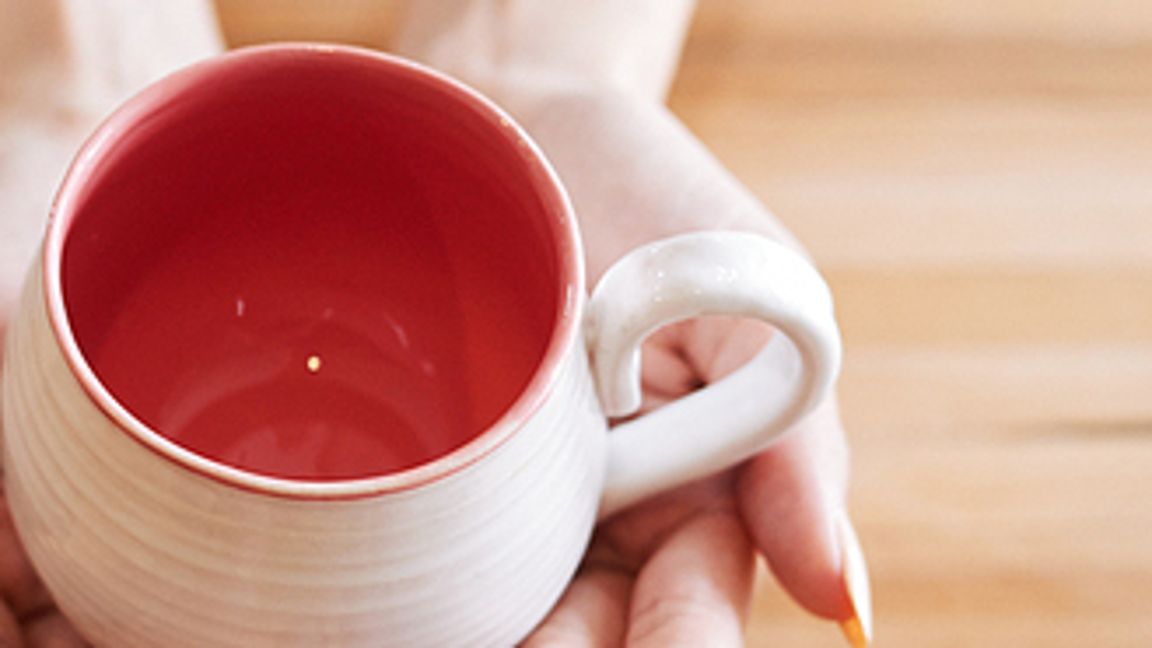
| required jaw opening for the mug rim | 8.1 centimeters. |
